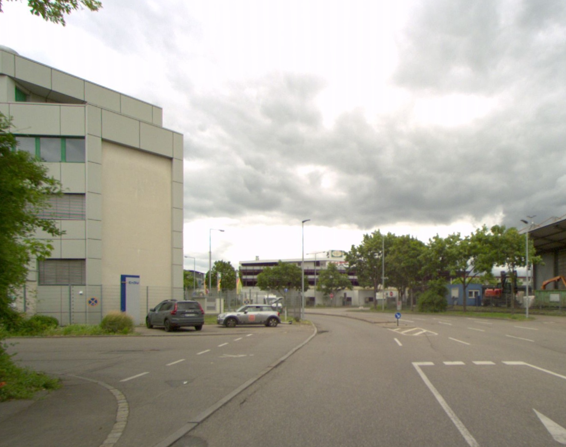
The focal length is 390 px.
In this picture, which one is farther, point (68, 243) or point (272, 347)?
point (68, 243)

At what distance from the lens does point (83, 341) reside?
17.9 m

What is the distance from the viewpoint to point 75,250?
26.8 meters

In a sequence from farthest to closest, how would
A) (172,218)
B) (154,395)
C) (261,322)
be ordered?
(172,218)
(261,322)
(154,395)

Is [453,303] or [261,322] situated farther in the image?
[453,303]

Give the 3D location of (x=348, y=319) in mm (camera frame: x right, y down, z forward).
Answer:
(6098, 8661, 34016)

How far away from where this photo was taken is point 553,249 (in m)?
46.6

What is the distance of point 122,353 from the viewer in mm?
13698

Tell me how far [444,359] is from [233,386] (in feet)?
17.4

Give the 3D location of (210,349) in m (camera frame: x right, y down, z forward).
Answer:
(-2.43, 4.46, 13.87)

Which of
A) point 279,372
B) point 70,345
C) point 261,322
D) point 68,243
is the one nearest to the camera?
point 279,372

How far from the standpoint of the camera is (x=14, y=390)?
23.7 ft

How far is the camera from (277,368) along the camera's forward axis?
974cm

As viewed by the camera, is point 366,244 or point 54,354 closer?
point 54,354

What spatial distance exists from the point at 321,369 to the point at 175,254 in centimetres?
2171

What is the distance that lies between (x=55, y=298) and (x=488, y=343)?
25.1 m

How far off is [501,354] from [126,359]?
11.1 meters

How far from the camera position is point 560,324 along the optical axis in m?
18.7

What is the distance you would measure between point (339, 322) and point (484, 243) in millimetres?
17677

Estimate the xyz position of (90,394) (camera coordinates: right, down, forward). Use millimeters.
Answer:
(-3431, 3176, 7503)

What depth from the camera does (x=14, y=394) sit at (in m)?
7.11

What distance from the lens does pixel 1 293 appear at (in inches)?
255

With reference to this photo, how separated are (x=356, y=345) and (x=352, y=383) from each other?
6984mm
